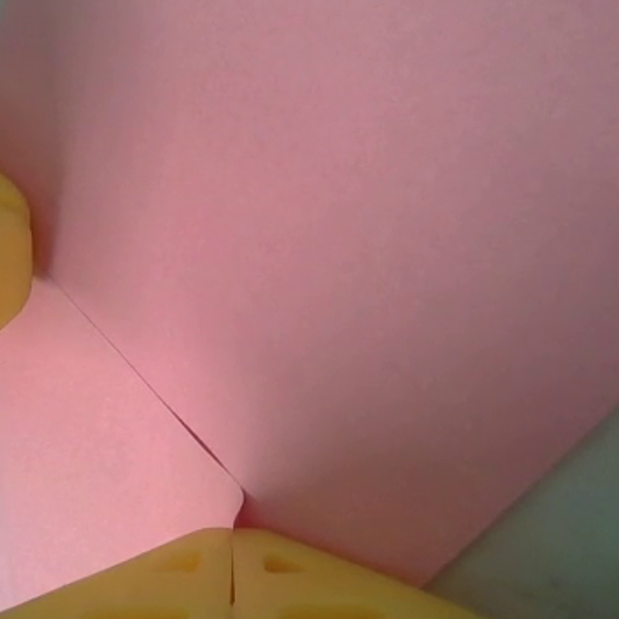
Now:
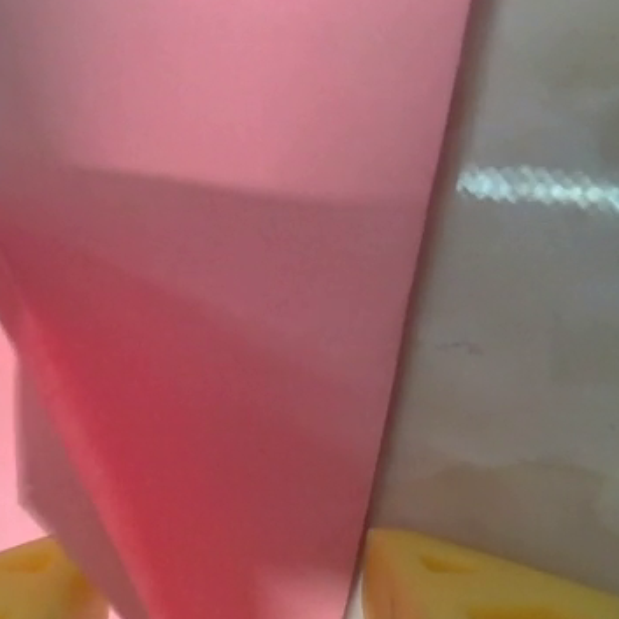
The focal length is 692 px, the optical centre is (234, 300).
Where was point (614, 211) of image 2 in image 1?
out of view
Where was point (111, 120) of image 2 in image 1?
[160, 310]
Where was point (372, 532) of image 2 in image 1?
on the gripper
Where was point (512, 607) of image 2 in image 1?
on the gripper
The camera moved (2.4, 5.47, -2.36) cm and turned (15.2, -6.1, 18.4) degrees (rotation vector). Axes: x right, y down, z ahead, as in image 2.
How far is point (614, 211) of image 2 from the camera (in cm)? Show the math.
In image 1: out of view, so can't triangulate
Estimated depth ≈ 7.0 cm
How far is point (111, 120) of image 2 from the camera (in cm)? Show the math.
In image 1: (160, 310)
Lens distortion: small
Without the rotation = (160, 310) rotated by (-15.2, 6.1, -18.4) degrees = (269, 507)
Disparity in y = 507 - 120 = 387 px
Pixels from centre = 507 - 300 = 207 px
Depth = (focal length * move down - pixels from centre * move ahead) / disparity = (692 * 5.47 - 207 * (-2.36)) / 387 = (3785.24 - (-488.52)) / 387 = 4273.76 / 387 = 11.0 cm
